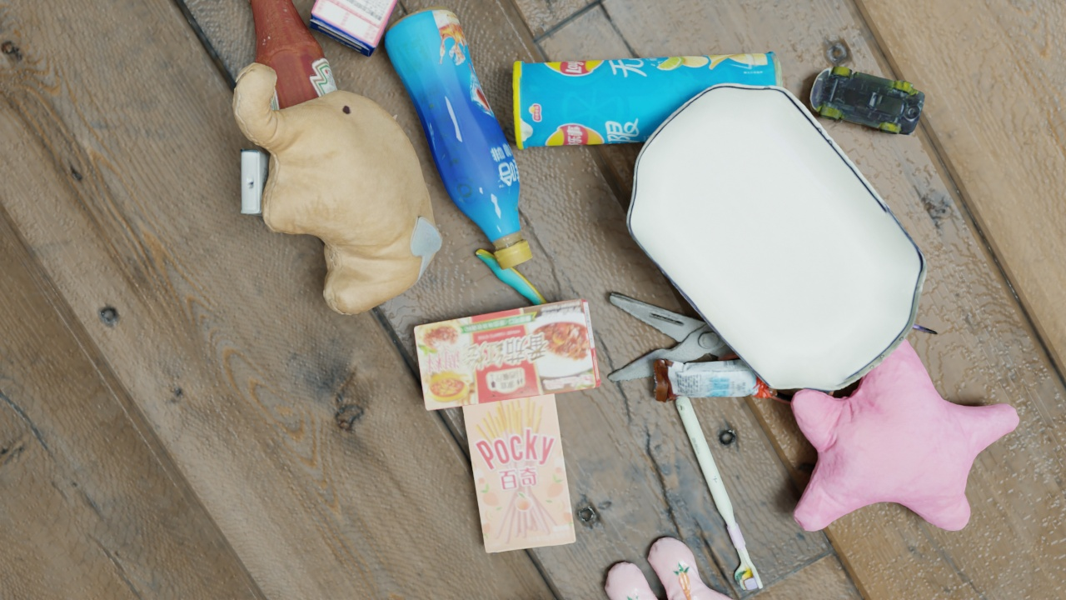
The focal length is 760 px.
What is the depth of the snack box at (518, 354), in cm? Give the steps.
Edge pixels: (418, 367), (594, 340)
Physical size across the view ≈ 15.1 cm
Size in the image = √((594 - 418)² + (367 - 340)²) = 178 px
Distance = focal length × physical size / size in the image = 760 × 15.1 / 178 = 64.5 cm
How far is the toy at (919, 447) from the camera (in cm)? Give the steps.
Edge pixels: (795, 421), (1019, 421)
Physical size across the view ≈ 19.1 cm
Size in the image = 1019 - 795 = 224 px
Distance = focal length × physical size / size in the image = 760 × 19.1 / 224 = 64.8 cm
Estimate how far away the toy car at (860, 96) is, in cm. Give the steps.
Edge pixels: (811, 86), (921, 112)
Physical size across the view ≈ 9.4 cm
Size in the image = √((921 - 811)² + (112 - 86)²) = 113 px
Distance = focal length × physical size / size in the image = 760 × 9.4 / 113 = 63.2 cm
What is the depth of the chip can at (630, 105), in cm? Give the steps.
Edge pixels: (513, 95), (781, 85)
Physical size across the view ≈ 22.1 cm
Size in the image = √((781 - 513)² + (95 - 85)²) = 268 px
Distance = focal length × physical size / size in the image = 760 × 22.1 / 268 = 62.7 cm
